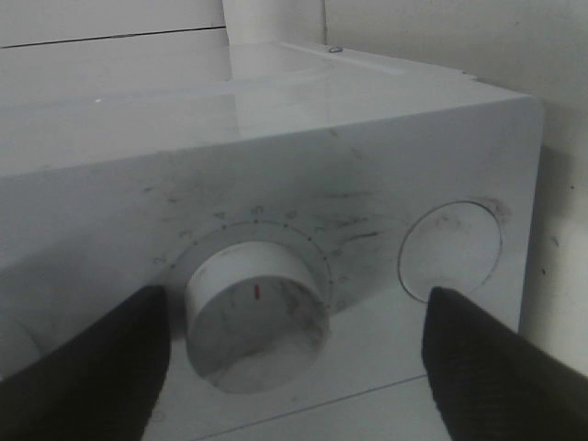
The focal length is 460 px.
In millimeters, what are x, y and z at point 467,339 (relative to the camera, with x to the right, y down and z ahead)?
(36, 29, 97)

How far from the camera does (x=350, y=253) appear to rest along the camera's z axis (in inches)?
5.22

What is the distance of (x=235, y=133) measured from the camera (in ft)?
0.39

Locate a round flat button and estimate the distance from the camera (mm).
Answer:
[449,253], 142 mm

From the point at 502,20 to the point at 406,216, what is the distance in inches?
3.62

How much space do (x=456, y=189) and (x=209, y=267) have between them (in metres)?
0.07

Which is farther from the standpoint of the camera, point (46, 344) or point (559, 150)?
point (559, 150)

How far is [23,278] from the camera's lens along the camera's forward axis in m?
0.11

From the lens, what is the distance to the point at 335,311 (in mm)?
139

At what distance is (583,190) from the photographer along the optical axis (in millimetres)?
148

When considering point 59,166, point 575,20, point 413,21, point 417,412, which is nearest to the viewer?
point 59,166

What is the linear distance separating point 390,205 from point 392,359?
0.06 metres

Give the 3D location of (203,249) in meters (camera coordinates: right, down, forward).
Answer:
(-0.024, 0.012, 0.120)

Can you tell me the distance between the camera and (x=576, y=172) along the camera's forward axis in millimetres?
150

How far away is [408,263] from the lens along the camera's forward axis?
5.49 inches

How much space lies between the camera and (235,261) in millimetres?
116

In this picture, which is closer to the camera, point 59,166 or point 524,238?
point 59,166

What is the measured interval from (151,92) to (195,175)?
91mm
